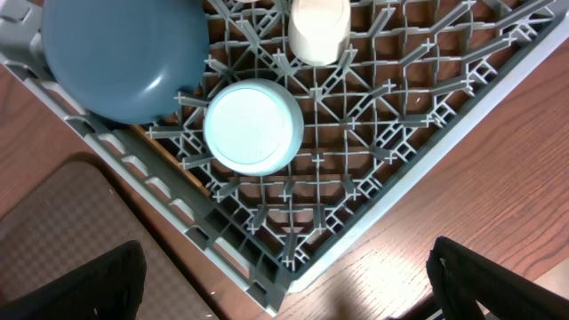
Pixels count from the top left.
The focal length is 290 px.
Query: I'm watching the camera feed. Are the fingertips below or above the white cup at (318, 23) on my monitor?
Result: Below.
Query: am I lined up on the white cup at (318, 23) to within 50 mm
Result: No.
